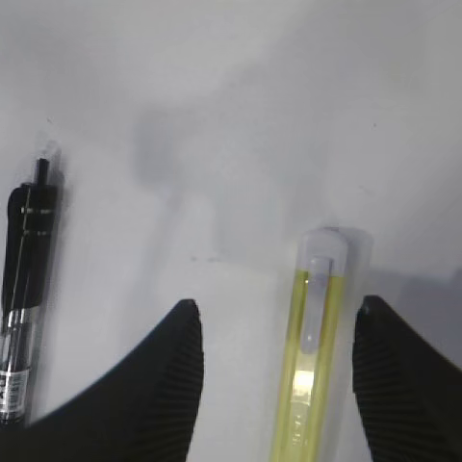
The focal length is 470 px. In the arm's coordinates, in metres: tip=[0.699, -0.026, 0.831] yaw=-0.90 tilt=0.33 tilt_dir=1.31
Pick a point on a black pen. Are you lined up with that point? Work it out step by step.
Black pen: pixel (32, 204)
Where the gripper would land: (290, 278)
Gap right in the image ≈ -0.088 m
Gap up in the image ≈ 0.021 m
Image right, in the arm's axes = (cos(yaw), sin(yaw)) = (cos(-0.90), sin(-0.90)) = (0.622, -0.783)
Image up, in the arm's axes = (-sin(yaw), cos(yaw)) = (0.783, 0.622)
Move = gap right * image right + gap up * image up = -0.088 * (0.622, -0.783) + 0.021 * (0.783, 0.622) = (-0.038, 0.082) m
Goal = tip + move = (0.699, -0.026) + (-0.038, 0.082) = (0.661, 0.056) m
Length of the move = sqrt((-0.038)^2 + 0.082^2) = 0.090 m
Lined up (within 0.02 m)? 0.090 >= 0.02, so no
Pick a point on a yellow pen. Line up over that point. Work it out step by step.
Yellow pen: pixel (322, 247)
Where the gripper would land: (290, 278)
Gap right in the image ≈ 0.010 m
Gap up in the image ≈ 0.010 m
Image right, in the arm's axes = (cos(yaw), sin(yaw)) = (cos(-0.90), sin(-0.90)) = (0.622, -0.783)
Image up, in the arm's axes = (-sin(yaw), cos(yaw)) = (0.783, 0.622)
Move = gap right * image right + gap up * image up = 0.010 * (0.622, -0.783) + 0.010 * (0.783, 0.622) = (0.014, -0.002) m
Goal = tip + move = (0.699, -0.026) + (0.014, -0.002) = (0.713, -0.028) m
Length of the move = sqrt(0.014^2 + (-0.002)^2) = 0.014 m
Already lined up (within 0.02 m)? 0.014 < 0.02, so yes
